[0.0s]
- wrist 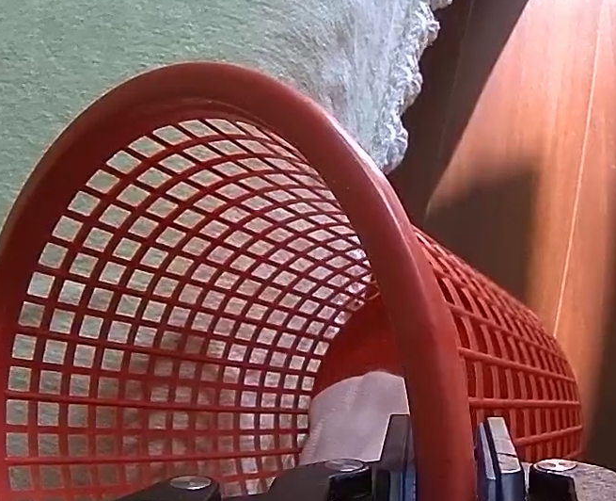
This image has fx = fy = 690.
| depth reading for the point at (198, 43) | 26.7 centimetres |
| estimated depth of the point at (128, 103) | 15.4 centimetres |
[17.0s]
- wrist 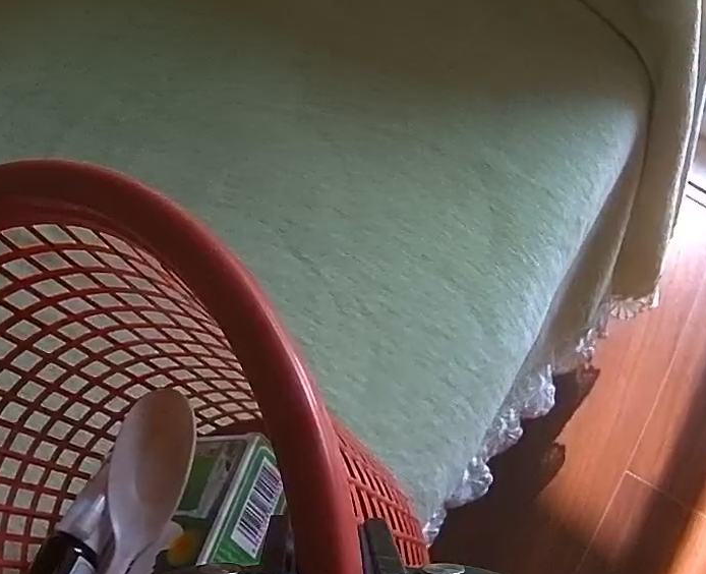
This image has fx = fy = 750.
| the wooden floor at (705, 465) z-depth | 81.2 centimetres |
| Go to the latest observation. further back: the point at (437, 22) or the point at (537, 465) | The point at (537, 465) |
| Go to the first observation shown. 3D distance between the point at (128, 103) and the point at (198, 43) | 12.3 centimetres |
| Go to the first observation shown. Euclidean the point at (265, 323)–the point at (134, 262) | 5.0 centimetres |
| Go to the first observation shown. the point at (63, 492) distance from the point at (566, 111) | 59.3 centimetres |
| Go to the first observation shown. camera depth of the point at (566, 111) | 63.6 centimetres |
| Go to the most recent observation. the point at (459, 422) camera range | 27.9 centimetres |
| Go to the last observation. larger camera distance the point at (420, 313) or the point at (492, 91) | The point at (492, 91) |
